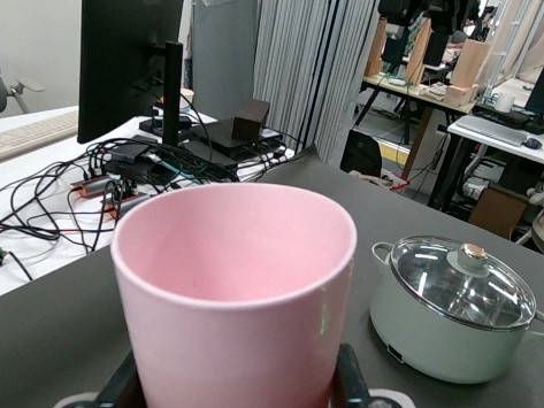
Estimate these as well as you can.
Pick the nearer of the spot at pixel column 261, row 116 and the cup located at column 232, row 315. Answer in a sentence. In the depth comparison of the spot at pixel column 261, row 116 and the cup located at column 232, row 315, the closer one is the cup located at column 232, row 315.
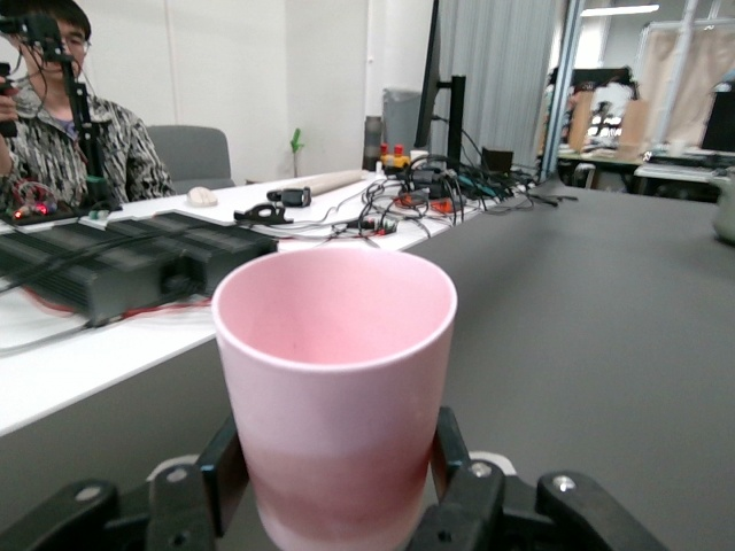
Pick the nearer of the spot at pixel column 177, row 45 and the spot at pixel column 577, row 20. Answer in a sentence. In the depth comparison of the spot at pixel column 177, row 45 and the spot at pixel column 577, row 20, the closer one is the spot at pixel column 577, row 20.
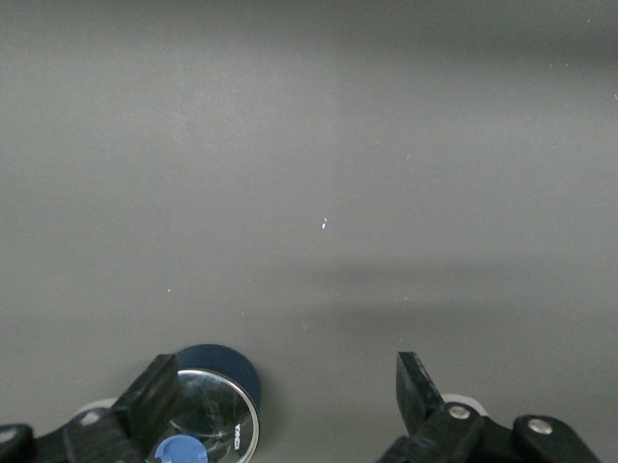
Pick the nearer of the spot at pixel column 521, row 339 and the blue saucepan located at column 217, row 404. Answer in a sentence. In the depth comparison of the spot at pixel column 521, row 339 and the blue saucepan located at column 217, row 404, the closer one is the blue saucepan located at column 217, row 404.
